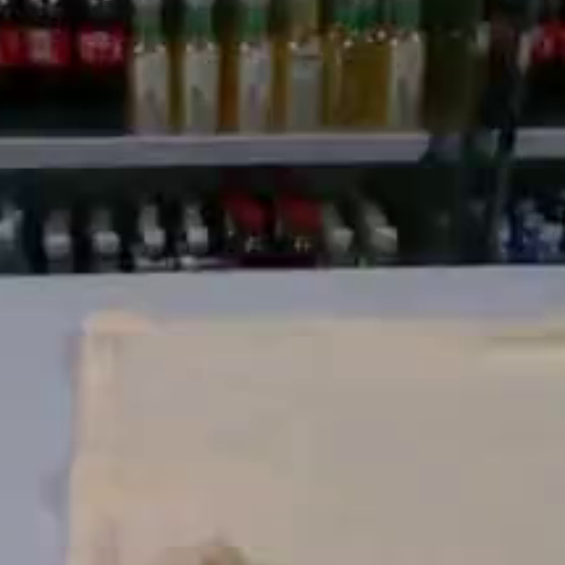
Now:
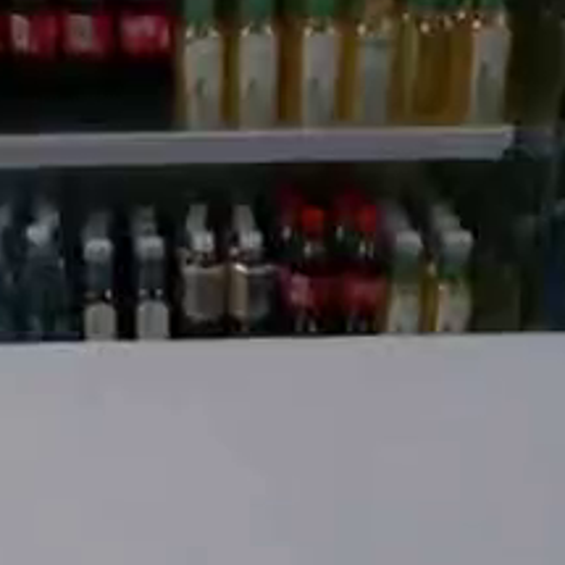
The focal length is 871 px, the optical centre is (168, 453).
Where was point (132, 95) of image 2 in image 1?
[89, 103]
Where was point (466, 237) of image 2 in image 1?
[391, 233]
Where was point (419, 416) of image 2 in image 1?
[307, 324]
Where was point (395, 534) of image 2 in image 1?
[280, 394]
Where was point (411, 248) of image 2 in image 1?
[343, 242]
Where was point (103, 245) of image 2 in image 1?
[63, 240]
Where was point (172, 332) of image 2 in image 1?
hidden
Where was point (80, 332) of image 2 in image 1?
hidden
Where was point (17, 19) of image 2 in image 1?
out of view
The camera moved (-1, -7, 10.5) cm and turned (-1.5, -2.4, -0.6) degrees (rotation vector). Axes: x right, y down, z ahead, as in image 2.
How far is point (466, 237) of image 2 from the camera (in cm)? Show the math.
Match in image 1: (391, 233)
Lens distortion: small
Without the rotation = (391, 233) rotated by (1.5, 2.4, 0.6) degrees = (435, 208)
Disparity in x = 435 - 466 = -31 px
Pixels from centre = 435 - 168 = 267 px
Depth = (focal length * move right - pixels from centre * move ahead) / disparity = (871 * (-1) - 267 * 10.5) / (-31) = (-871 - 2803.5) / (-31) = -3674.5 / (-31) = 118.5 cm
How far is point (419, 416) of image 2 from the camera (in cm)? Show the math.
Match in image 1: (307, 324)
Lens distortion: small
Without the rotation = (307, 324) rotated by (1.5, 2.4, 0.6) degrees = (347, 301)
Disparity in y = 301 - 416 = -115 px
Pixels from centre = 301 - 453 = -152 px
Depth = (focal length * move down - pixels from centre * move ahead) / disparity = (871 * (-7) - (-152) * 10.5) / (-115) = (-6097 - (-1596)) / (-115) = -4501 / (-115) = 39.1 cm
